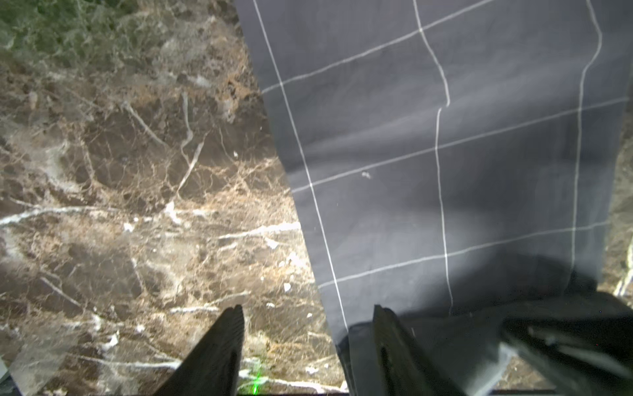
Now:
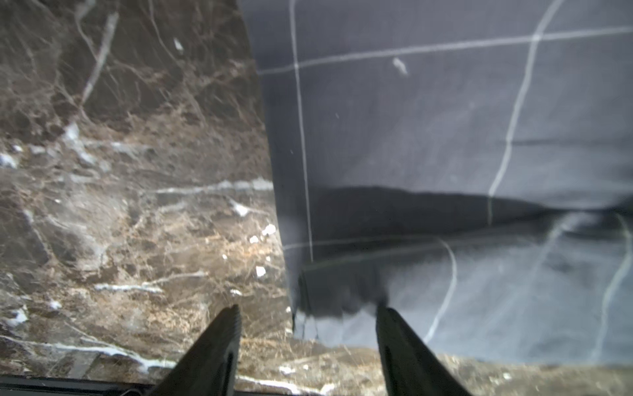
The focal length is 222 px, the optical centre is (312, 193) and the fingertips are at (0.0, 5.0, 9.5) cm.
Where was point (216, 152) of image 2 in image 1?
[256, 209]
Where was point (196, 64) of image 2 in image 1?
[245, 162]
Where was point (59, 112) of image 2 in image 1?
[164, 195]
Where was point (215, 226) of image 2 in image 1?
[255, 257]
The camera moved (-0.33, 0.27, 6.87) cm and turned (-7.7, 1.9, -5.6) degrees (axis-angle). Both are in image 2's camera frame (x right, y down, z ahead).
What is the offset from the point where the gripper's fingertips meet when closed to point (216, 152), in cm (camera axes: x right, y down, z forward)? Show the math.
In image 1: (256, 209)
Lens distortion: small
Without the rotation = (256, 209) rotated by (7.7, -1.9, 5.6) degrees = (248, 173)
Disparity in x = 248 - 216 = 32 px
Pixels from centre = 248 - 312 = -64 px
Depth = (focal length * move right - pixels from centre * move ahead) / disparity = (222 * (-0.33) - (-64) * 6.87) / 32 = (-73.26 - (-439.68)) / 32 = 366.42 / 32 = 11.5 cm
Right of the camera = (x - centre x) * depth / focal length = (216 - 312) * 11.5 / 222 = -5.0 cm
Down from the camera = (y - centre y) * depth / focal length = (152 - 193) * 11.5 / 222 = -2.1 cm
Offset = (right, down, depth) - fingertips = (-5.0, -2.1, 11.5) - (0.0, 5.0, 9.5) = (-5.0, -7.1, 2.0) cm
Would the fingertips close on that exact spot? no
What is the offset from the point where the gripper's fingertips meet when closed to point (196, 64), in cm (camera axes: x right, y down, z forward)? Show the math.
In image 1: (245, 162)
Lens distortion: small
Without the rotation = (245, 162) rotated by (7.7, -1.9, 5.6) degrees = (240, 123)
Disparity in y = 123 - 64 = 59 px
Pixels from centre = 123 - 193 = -70 px
Depth = (focal length * move down - pixels from centre * move ahead) / disparity = (222 * 0.27 - (-70) * 6.87) / 59 = (59.94 - (-480.9)) / 59 = 540.84 / 59 = 9.2 cm
Right of the camera ≈ -4.8 cm
Down from the camera ≈ -5.0 cm
Offset = (right, down, depth) - fingertips = (-4.8, -5.0, 9.2) - (0.0, 5.0, 9.5) = (-4.8, -10.0, -0.3) cm
Would the fingertips close on that exact spot? no
